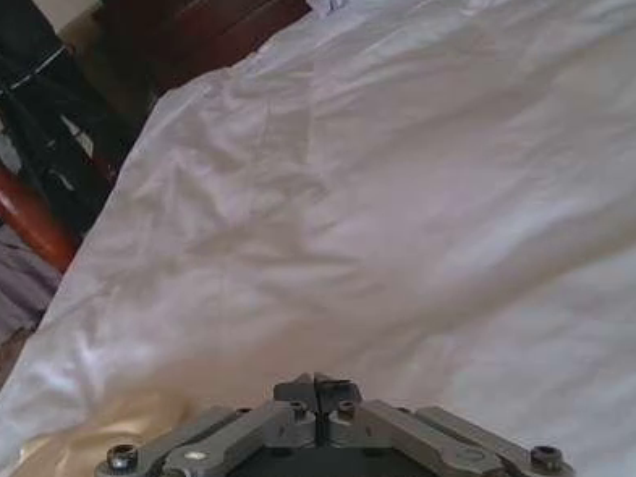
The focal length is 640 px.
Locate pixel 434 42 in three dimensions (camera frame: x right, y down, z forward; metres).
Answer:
(0.174, -0.294, 0.965)

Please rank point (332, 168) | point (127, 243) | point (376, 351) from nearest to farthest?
point (376, 351)
point (332, 168)
point (127, 243)

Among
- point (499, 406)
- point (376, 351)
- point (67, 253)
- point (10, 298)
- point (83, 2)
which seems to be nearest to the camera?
point (499, 406)

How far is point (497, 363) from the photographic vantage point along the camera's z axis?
438 millimetres

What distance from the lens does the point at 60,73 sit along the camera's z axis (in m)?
2.127

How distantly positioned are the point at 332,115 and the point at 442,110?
0.231 meters

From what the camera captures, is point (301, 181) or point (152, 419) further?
point (301, 181)

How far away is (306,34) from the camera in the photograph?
1.403 m

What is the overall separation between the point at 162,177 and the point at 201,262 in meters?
0.467

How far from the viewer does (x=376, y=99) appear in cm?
90.4

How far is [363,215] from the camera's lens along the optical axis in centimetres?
68.0

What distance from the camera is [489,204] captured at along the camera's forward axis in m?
0.579

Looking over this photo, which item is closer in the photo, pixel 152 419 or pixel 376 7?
pixel 152 419

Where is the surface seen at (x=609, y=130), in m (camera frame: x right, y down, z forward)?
(0.250, -0.093, 0.559)

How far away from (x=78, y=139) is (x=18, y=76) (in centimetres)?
30.8

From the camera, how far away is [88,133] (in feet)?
7.220

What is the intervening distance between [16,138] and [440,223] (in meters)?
1.898

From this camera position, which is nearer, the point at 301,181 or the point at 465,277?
the point at 465,277

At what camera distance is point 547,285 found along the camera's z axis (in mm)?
465

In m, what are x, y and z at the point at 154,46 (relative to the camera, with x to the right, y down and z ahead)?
(-0.796, -0.940, 3.055)

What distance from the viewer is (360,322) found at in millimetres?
560

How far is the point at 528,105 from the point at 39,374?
664 millimetres

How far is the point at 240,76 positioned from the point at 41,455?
3.426 feet
